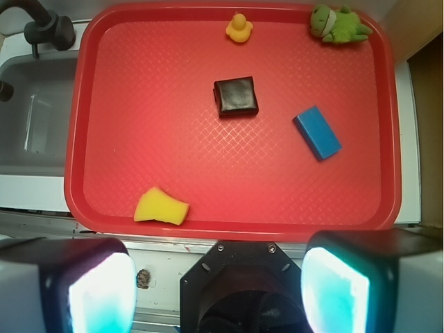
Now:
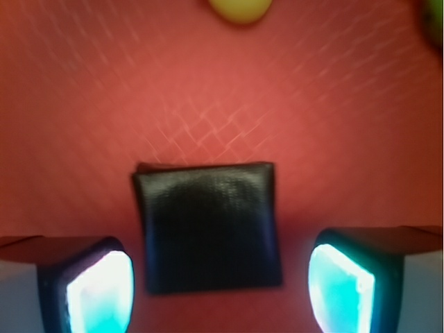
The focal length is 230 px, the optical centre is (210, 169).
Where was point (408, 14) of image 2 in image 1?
[305, 24]
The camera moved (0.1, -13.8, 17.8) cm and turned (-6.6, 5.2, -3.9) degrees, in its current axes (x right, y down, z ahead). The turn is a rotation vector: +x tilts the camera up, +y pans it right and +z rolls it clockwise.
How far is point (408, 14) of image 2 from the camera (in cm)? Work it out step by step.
Match in image 1: (305, 24)
Lens distortion: too large to triangulate
Estimated depth: about 11.9 cm
